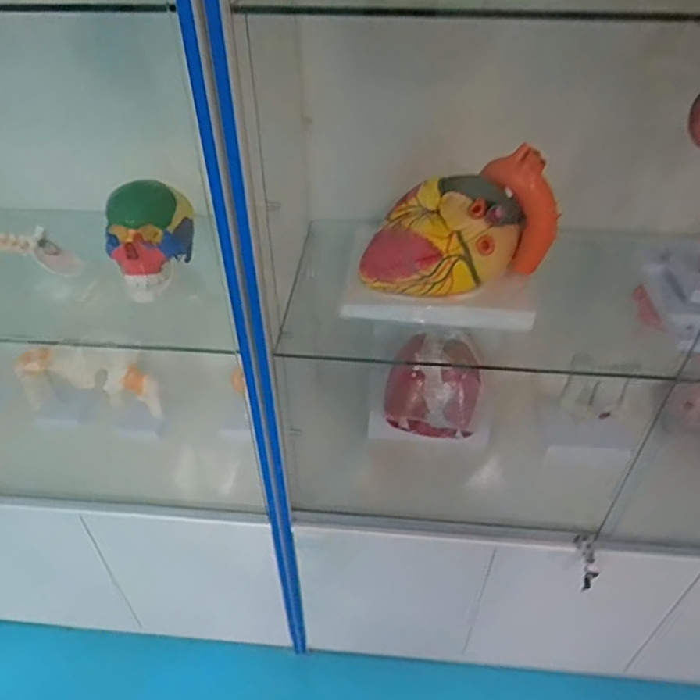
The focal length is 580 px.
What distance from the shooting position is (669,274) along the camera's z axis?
82.9 centimetres

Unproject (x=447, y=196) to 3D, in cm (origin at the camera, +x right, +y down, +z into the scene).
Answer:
(13.6, -21.4, 81.3)

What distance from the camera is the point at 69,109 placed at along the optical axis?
120.1 centimetres

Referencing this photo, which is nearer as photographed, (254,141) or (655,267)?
(254,141)

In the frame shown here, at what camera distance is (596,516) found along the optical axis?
1254mm

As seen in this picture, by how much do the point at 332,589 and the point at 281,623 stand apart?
0.154 metres

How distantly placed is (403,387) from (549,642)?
709 mm

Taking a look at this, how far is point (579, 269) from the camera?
0.912 m

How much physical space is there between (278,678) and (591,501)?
0.858 metres

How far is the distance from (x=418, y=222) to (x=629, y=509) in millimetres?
818

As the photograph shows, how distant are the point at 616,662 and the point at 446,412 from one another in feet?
2.471

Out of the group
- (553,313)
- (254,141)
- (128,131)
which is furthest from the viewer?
(128,131)

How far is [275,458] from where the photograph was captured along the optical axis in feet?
3.121

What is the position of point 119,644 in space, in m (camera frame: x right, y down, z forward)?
(-0.584, 0.746, 1.478)

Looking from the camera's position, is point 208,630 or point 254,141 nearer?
point 254,141

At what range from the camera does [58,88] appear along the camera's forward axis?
1.171 meters

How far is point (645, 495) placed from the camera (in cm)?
119.3

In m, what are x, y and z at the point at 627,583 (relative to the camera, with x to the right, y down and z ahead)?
(0.520, 0.438, 1.090)

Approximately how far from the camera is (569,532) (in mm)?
1028

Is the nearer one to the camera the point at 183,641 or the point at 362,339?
the point at 362,339

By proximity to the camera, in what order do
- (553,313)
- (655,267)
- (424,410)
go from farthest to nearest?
(424,410) > (553,313) > (655,267)

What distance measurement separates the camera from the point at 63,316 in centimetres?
141.3

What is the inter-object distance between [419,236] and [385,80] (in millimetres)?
417
